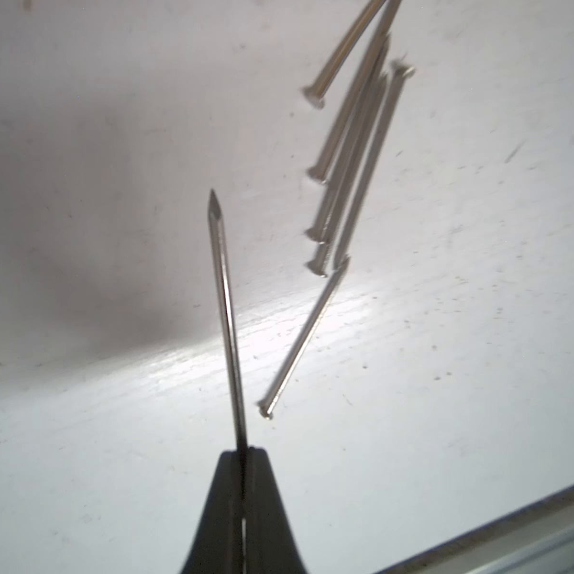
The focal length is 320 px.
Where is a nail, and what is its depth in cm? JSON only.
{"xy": [271, 397], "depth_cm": 14.6}
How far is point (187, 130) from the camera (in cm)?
11.2
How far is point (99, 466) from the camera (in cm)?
13.8
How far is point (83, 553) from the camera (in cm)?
14.8
